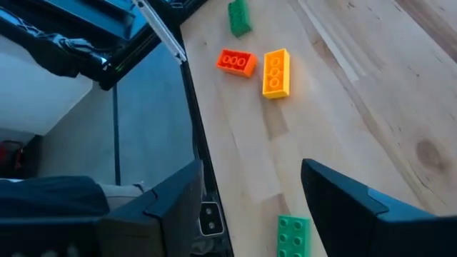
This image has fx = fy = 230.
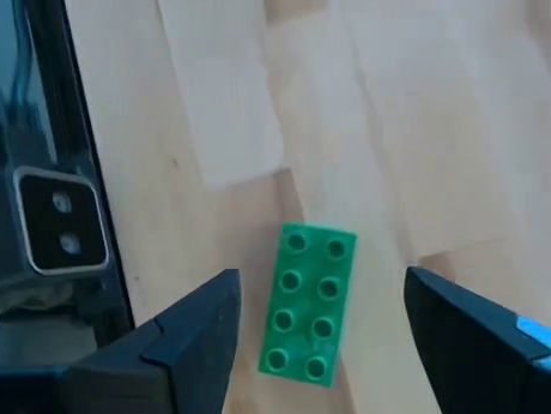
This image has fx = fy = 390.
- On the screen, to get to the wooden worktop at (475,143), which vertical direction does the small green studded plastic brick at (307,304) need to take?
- Up
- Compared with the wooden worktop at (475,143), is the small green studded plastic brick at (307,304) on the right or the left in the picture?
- Left
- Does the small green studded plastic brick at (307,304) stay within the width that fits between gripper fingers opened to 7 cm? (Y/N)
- Y
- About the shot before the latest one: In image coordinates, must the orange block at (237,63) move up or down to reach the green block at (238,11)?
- Up
